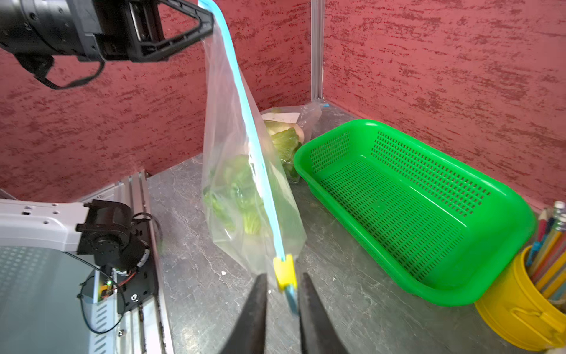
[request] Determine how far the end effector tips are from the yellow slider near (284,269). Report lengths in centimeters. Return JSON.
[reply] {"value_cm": 0.8}
